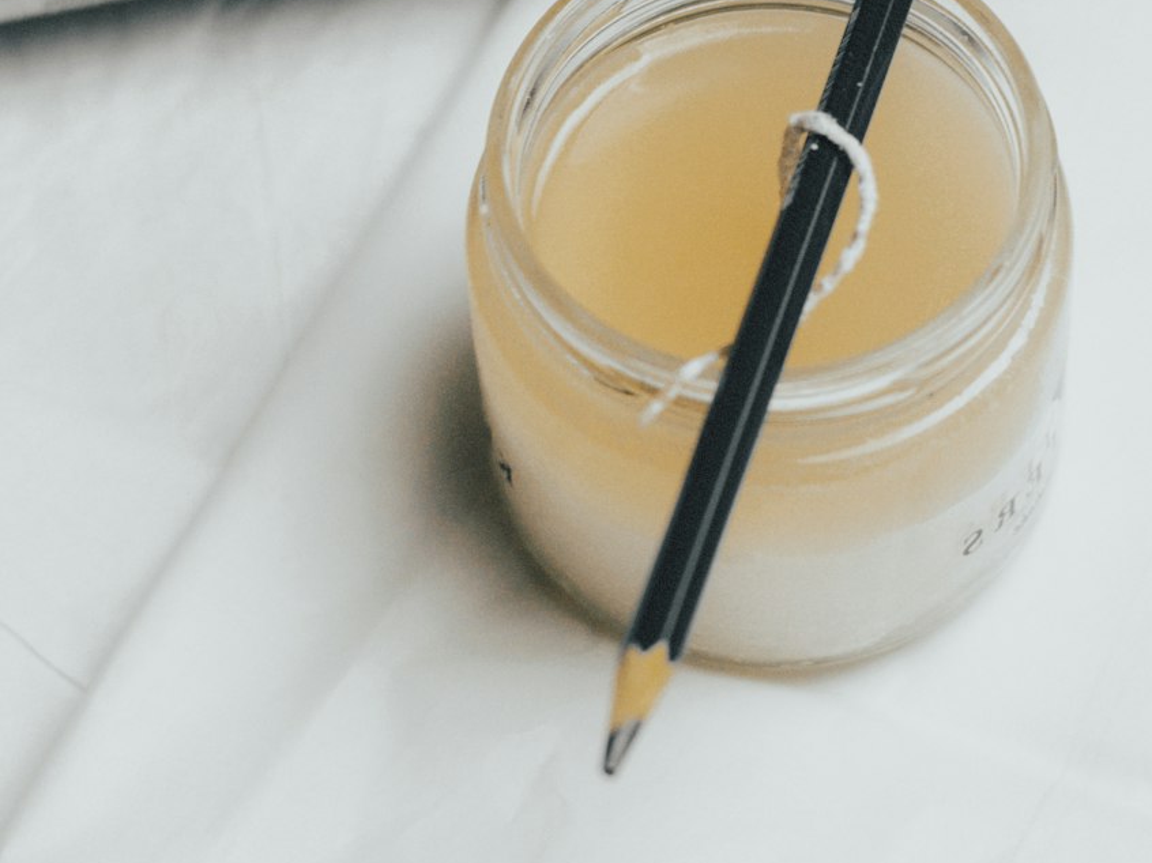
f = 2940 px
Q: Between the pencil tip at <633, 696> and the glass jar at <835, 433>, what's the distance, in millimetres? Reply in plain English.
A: distance from the pencil tip at <633, 696> to the glass jar at <835, 433> is roughly 61 mm
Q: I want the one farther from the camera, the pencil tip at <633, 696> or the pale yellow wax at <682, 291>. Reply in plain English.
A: Between the pencil tip at <633, 696> and the pale yellow wax at <682, 291>, the object deeper in the scene is the pale yellow wax.
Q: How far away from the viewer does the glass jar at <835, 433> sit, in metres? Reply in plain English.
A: Looking through the camera, the glass jar at <835, 433> is about 0.404 m away.
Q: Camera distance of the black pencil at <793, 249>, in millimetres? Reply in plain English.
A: In camera coordinates, the black pencil at <793, 249> has a depth of 387 mm.
